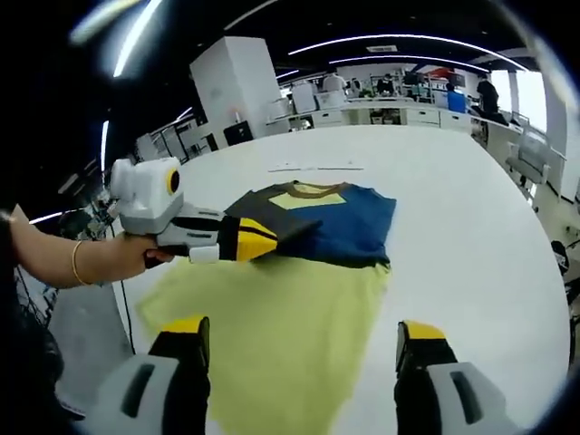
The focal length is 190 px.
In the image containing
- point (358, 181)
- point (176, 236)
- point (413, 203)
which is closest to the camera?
point (176, 236)

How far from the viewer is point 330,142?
67.9 cm

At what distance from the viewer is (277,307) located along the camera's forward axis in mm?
204

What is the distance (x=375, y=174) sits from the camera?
0.394 meters

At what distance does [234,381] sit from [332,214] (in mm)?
274

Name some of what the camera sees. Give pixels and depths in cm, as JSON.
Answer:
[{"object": "garment", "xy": [335, 222], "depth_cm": 29.1}, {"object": "yellow template", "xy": [281, 317], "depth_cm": 19.4}]

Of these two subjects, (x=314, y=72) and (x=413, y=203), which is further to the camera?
(x=314, y=72)

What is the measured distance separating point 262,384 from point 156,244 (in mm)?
172

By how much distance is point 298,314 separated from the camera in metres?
0.192

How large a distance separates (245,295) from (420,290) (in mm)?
209

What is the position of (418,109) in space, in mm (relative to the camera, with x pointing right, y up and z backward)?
(1296, 1348, -1475)

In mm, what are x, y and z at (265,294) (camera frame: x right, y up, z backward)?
(-42, -76, -224)

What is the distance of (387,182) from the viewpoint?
0.356 meters

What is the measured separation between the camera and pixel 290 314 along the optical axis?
0.195m

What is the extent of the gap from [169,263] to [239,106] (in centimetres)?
284.4

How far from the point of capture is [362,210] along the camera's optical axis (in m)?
0.297

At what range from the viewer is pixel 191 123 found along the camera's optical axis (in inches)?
187.35

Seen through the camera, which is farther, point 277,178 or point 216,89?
point 216,89
